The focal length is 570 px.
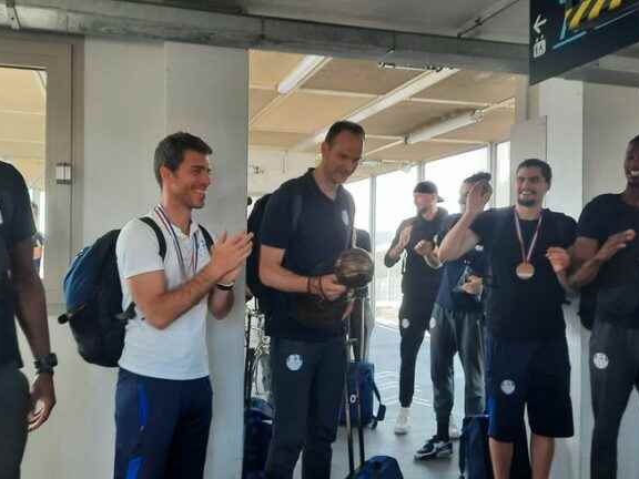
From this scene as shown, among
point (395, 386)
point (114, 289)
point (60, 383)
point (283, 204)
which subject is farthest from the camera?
point (395, 386)

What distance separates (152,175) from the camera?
2.97 meters

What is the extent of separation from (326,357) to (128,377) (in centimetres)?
87

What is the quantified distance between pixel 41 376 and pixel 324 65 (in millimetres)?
3392

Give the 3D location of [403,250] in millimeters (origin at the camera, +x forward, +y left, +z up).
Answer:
(4694, -678, -86)

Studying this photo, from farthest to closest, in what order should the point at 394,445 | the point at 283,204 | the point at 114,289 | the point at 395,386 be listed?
the point at 395,386
the point at 394,445
the point at 283,204
the point at 114,289

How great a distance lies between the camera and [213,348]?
293 cm

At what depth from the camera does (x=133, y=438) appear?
6.11 feet

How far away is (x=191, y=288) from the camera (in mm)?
1877

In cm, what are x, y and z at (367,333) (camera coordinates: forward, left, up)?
(574, -48, -93)

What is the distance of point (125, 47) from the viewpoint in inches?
115

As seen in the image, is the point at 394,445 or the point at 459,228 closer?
the point at 459,228

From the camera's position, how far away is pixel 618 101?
11.6 ft

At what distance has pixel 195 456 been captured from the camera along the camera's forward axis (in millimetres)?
2020

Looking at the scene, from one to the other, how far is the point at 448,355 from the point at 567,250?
1467 millimetres

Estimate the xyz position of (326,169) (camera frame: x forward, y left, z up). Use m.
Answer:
(2.51, -0.03, 0.31)

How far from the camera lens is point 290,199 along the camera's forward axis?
2.42 metres

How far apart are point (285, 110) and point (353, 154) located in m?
4.06

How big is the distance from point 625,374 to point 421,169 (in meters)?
8.04

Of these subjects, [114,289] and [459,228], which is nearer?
[114,289]

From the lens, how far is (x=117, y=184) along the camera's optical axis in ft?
9.58

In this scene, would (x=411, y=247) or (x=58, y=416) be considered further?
(x=411, y=247)

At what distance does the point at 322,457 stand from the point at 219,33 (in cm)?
202
